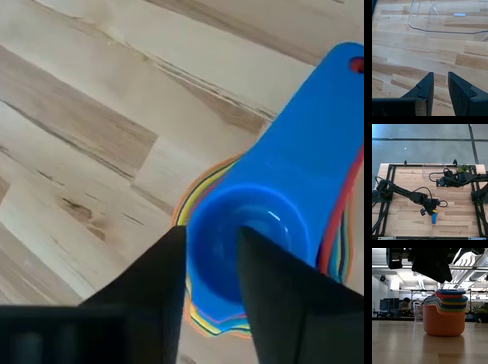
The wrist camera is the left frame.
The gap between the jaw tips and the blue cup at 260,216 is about 1.7 inches.
